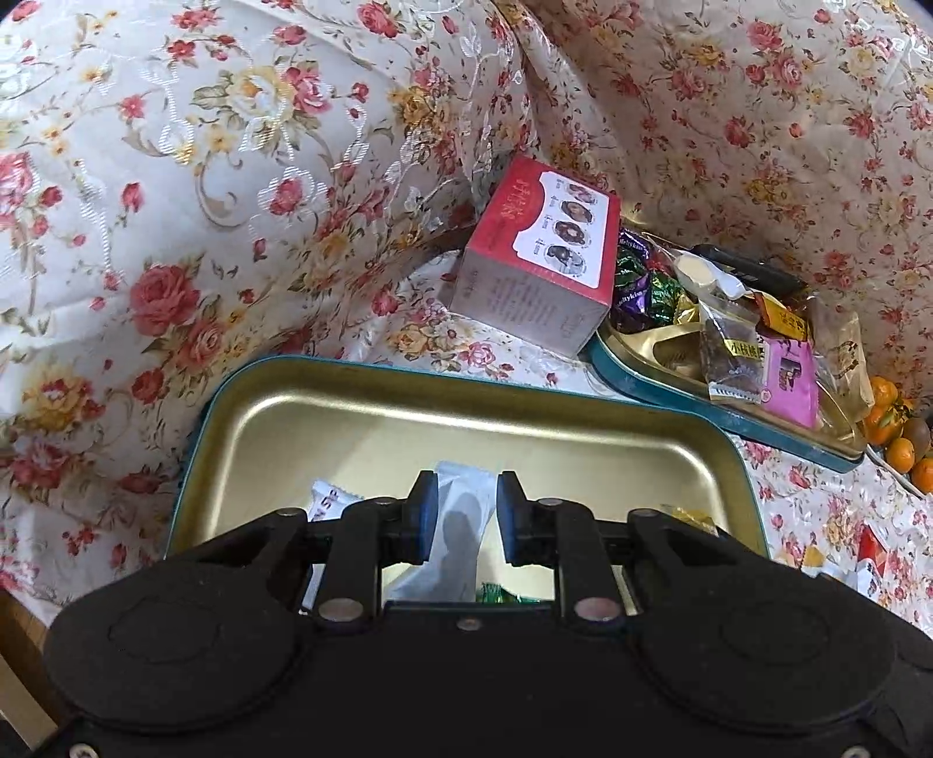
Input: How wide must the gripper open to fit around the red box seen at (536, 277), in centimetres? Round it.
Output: 10
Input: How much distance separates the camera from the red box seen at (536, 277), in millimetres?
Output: 261
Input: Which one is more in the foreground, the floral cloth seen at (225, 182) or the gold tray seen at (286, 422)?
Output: floral cloth
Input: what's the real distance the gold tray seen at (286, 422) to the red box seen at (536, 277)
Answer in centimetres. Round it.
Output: 17
